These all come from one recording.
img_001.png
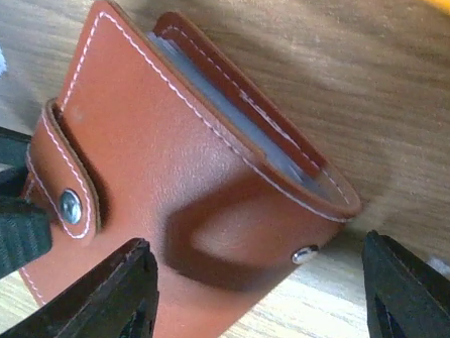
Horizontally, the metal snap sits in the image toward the left.
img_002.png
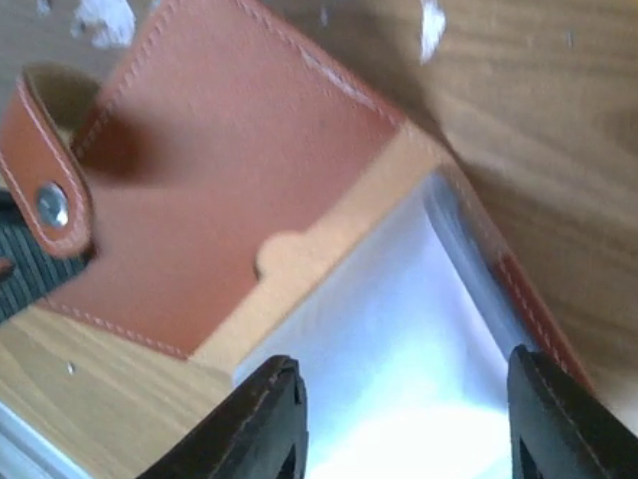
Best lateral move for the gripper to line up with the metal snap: left.
